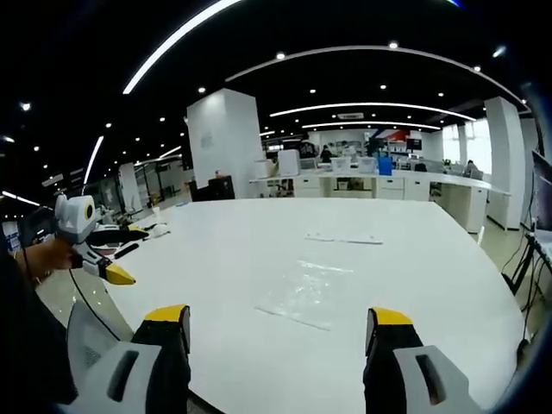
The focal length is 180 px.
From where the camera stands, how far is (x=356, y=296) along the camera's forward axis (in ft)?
1.159

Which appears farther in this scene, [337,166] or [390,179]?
[337,166]

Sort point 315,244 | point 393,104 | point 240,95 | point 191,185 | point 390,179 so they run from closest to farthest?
point 315,244
point 390,179
point 240,95
point 191,185
point 393,104

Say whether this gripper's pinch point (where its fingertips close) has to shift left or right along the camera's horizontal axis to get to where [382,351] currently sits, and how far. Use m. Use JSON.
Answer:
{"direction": "right", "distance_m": 0.035}

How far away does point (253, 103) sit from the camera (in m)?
3.073

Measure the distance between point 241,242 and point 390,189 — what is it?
2.212m

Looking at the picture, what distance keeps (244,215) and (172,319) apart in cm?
98.7

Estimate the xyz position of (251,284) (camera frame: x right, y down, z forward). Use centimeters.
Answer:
(-6.6, 16.2, 44.7)

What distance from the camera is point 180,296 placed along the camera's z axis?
408 mm

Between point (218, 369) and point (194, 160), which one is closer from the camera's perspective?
point (218, 369)

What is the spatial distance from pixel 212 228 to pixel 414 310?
0.882 metres

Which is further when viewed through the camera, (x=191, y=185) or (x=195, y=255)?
(x=191, y=185)

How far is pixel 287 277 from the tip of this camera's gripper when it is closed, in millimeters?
345

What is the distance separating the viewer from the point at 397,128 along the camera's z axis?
5084mm

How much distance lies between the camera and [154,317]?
7.5 cm

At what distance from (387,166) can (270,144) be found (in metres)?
4.719

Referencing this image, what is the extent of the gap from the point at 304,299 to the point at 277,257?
207 millimetres

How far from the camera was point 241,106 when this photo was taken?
9.216 ft

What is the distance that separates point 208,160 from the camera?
9.504 feet

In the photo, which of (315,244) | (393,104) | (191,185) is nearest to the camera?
(315,244)

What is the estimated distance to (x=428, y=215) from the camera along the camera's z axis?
0.694 meters

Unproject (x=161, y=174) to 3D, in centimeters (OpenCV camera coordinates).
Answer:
(-412.9, -168.0, 541.4)

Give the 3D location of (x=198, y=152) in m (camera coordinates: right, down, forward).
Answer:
(-1.423, -1.261, 2.920)

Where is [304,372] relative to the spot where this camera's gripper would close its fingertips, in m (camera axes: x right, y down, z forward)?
(0.031, 0.179, 0.081)

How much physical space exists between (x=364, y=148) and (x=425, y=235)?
20.876ft

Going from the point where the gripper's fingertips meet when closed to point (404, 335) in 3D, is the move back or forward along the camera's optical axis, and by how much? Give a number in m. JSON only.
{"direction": "back", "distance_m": 0.071}

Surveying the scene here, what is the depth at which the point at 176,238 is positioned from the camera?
0.818m
